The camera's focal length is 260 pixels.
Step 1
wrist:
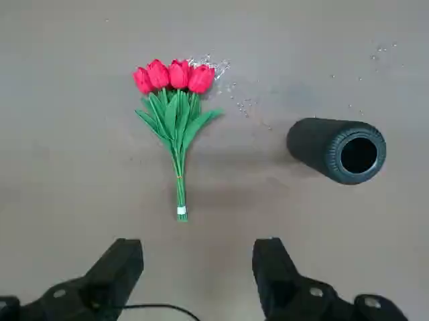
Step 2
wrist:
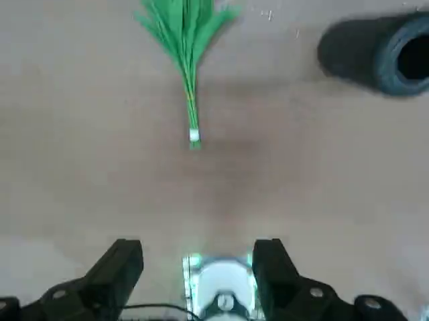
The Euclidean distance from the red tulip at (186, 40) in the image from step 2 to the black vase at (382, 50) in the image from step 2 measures twenty-nine centimetres.
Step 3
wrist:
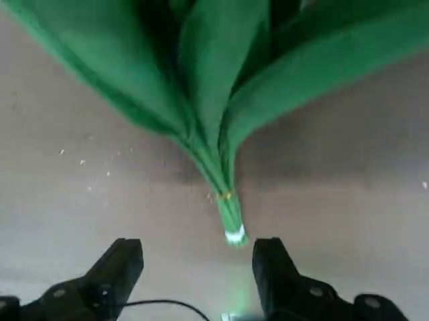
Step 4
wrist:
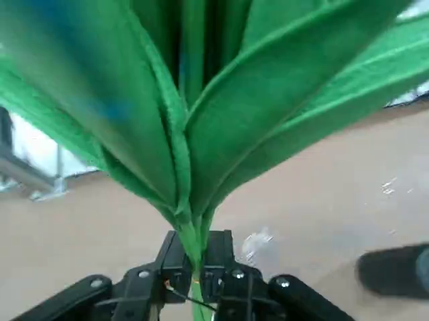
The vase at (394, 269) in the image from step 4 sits forty-six centimetres from the camera.
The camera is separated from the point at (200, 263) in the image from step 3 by thirty-four centimetres.
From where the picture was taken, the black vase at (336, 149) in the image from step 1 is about thirty-six centimetres away.
